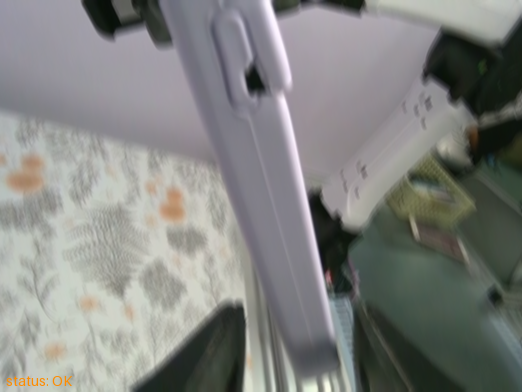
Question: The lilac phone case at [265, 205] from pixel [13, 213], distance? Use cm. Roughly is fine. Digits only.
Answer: 51

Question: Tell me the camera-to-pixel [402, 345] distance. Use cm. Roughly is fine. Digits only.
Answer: 7

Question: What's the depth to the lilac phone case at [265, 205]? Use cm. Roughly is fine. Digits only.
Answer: 6

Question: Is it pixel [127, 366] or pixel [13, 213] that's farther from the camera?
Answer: pixel [13, 213]

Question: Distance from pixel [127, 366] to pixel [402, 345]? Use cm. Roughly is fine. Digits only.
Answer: 38

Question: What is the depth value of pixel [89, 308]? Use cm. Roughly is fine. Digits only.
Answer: 40

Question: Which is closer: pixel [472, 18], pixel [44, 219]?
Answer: pixel [472, 18]

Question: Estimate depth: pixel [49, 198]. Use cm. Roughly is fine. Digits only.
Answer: 50

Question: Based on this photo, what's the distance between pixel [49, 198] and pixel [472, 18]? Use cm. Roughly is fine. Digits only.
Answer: 53

